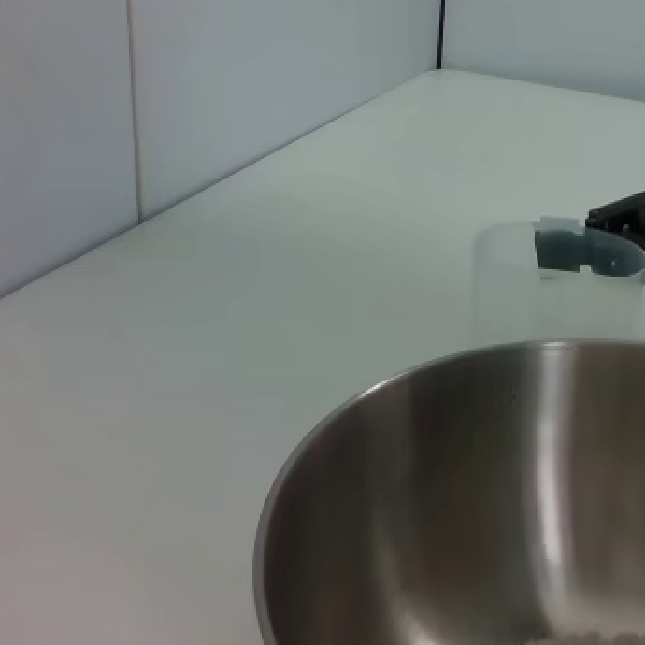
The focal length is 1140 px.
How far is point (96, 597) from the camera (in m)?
0.404
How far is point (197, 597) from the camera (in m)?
0.405
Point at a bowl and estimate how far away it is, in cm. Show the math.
Position in the image: (509, 496)
Endpoints: (599, 343), (599, 630)
Span in pixels = 630 - 343 = 287 px
Actual span ≈ 9.7 cm
Depth = focal length × actual span / span in pixels = 1140 × 9.7 / 287 = 38.5 cm
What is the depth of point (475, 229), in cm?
68.7
